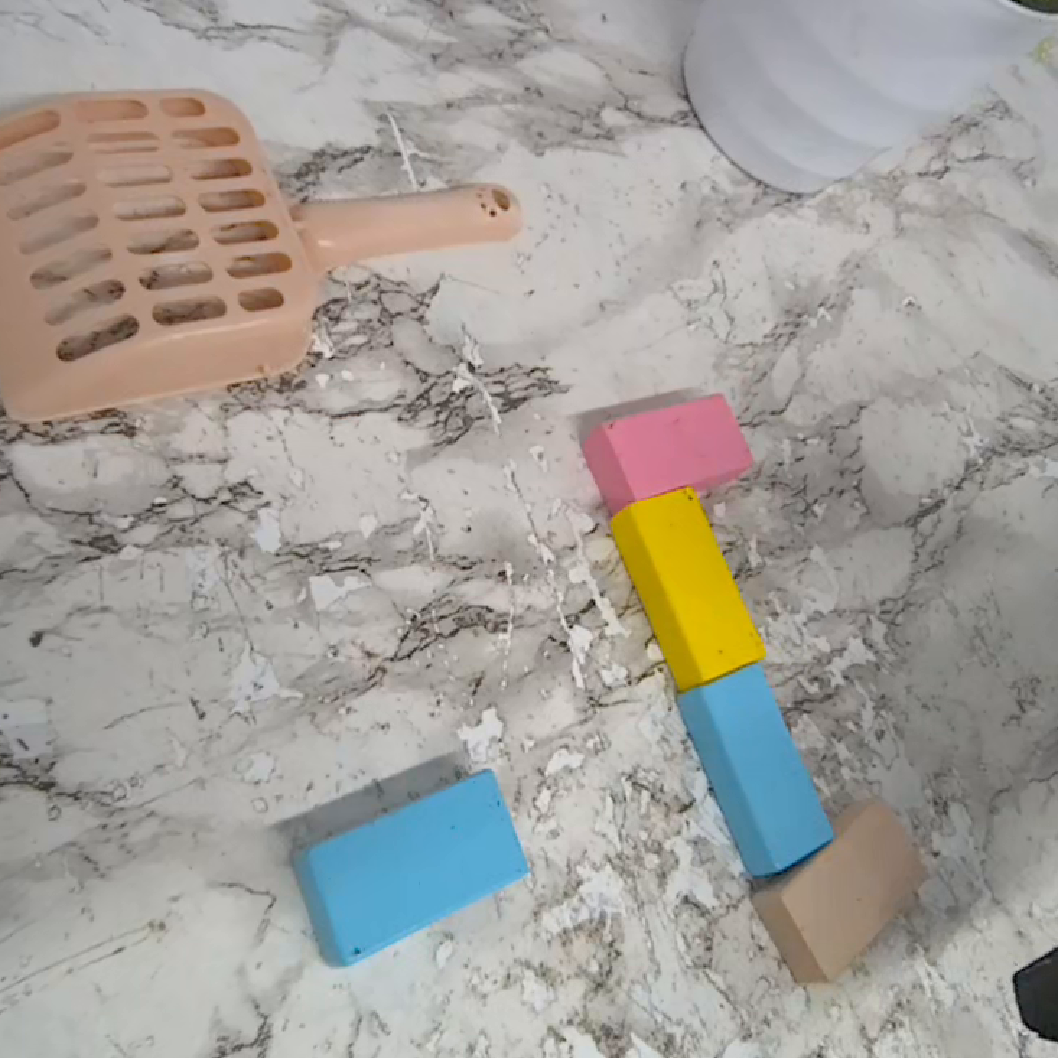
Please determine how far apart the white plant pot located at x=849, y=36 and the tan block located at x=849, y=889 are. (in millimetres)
291 mm or so.
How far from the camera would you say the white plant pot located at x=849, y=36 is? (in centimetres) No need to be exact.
Somewhere near 37 cm.
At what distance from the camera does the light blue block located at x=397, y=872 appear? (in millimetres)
Its depth is about 252 mm.
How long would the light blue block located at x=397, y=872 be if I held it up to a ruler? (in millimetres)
I'd put the light blue block located at x=397, y=872 at 59 mm.
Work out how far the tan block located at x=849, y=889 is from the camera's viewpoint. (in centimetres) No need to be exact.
The tan block located at x=849, y=889 sits about 31 cm away.
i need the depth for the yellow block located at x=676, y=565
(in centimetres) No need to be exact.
It's about 32 cm away.
